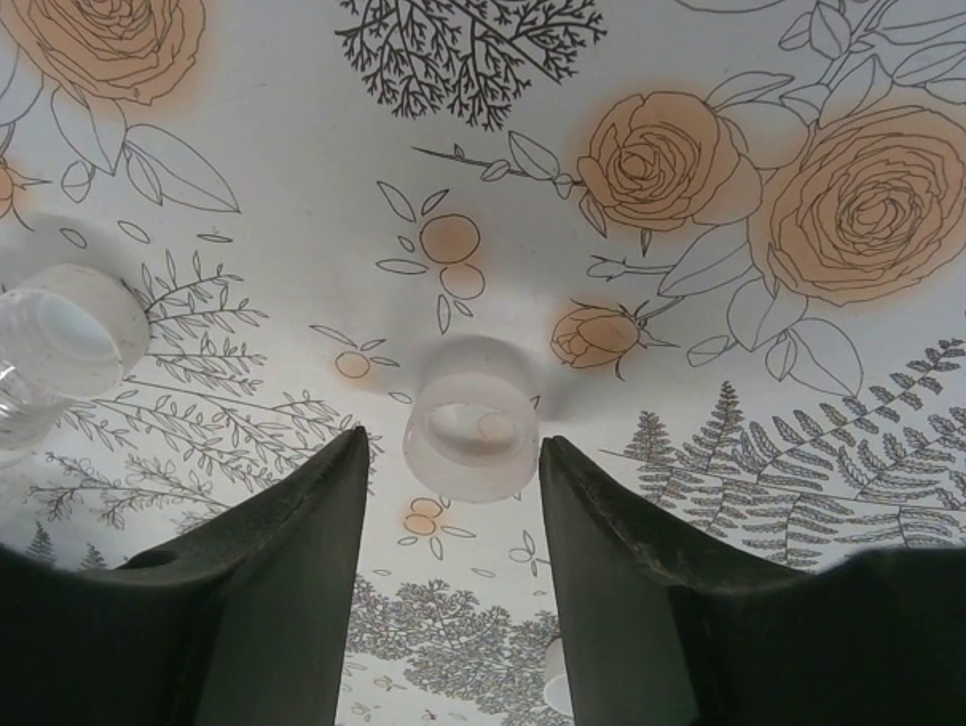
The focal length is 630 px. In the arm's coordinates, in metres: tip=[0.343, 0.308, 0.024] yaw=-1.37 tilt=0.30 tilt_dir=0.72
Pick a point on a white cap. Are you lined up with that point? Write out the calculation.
White cap: pixel (70, 329)
Going straight down, the gripper lands at: (458, 415)
Offset right in the image: about -0.092 m
Offset up in the image: about 0.022 m
Image right, in the arm's axes = (cos(yaw), sin(yaw)) = (cos(-1.37), sin(-1.37)) = (0.199, -0.980)
Image up, in the arm's axes = (-sin(yaw), cos(yaw)) = (0.980, 0.199)
Move = offset right * image right + offset up * image up = -0.092 * (0.199, -0.980) + 0.022 * (0.980, 0.199) = (0.003, 0.095) m
Target = tip + move = (0.343, 0.308) + (0.003, 0.095) = (0.346, 0.403) m
Distance to move = sqrt(0.003^2 + 0.095^2) = 0.095 m
Lined up (within 0.02 m)? 0.095 >= 0.02, so no
